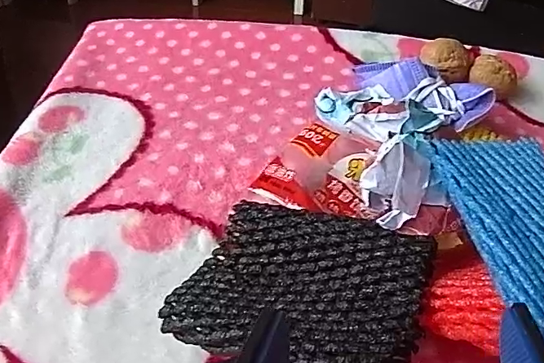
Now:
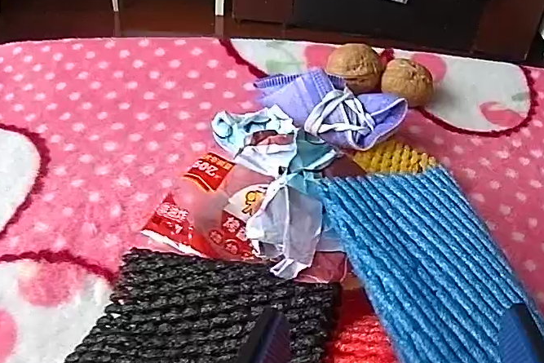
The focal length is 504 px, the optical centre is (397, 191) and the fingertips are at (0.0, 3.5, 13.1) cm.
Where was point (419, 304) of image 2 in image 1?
[515, 244]
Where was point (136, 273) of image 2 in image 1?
[246, 221]
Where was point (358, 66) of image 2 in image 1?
[449, 58]
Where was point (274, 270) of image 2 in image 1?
[380, 221]
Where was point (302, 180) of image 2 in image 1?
[414, 140]
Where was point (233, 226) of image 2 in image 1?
[337, 188]
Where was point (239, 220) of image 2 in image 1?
[342, 183]
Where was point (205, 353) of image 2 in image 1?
[311, 291]
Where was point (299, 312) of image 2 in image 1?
[401, 259]
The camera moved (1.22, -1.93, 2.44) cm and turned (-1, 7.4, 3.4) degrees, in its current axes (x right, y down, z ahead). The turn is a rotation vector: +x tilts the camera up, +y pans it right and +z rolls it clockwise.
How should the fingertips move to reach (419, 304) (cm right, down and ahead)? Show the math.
Match in image 1: (515, 244)
Lens distortion: small
Without the rotation = (515, 244) rotated by (1, -7.4, -3.4) degrees = (450, 229)
Shift in y = 229 - 304 = -75 px
Pixels from centre = 229 - 191 = 38 px
Depth = (focal length · move down - pixels from centre · move ahead) / shift = (504 · (-1.93) - 38 · 2.44) / (-75) = (-972.72 - 92.72) / (-75) = -1065.44 / (-75) = 14.2 cm
Right of the camera = (x - centre x) · depth / focal length = (419 - 397) · 14.2 / 504 = 0.6 cm
Down from the camera = (y - centre y) · depth / focal length = (304 - 191) · 14.2 / 504 = 3.2 cm
From the fingertips = (right, down, depth) - fingertips = (0.6, 3.2, 14.2) - (0.0, 3.5, 13.1) = (0.6, -0.3, 1.1) cm
If I closed now, would that point be between the fingertips? maybe
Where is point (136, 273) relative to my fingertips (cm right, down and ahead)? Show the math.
Match in image 1: (246, 221)
Lens distortion: too large to triangulate
Depth by eye ≈ 18.5 cm
Right of the camera ≈ -10.7 cm
Down from the camera ≈ 3.4 cm
From the fingertips = (right, down, depth) - fingertips = (-10.7, 3.4, 18.5) - (0.0, 3.5, 13.1) = (-10.7, -0.1, 5.4) cm
If I closed now, would that point be between the fingertips? no
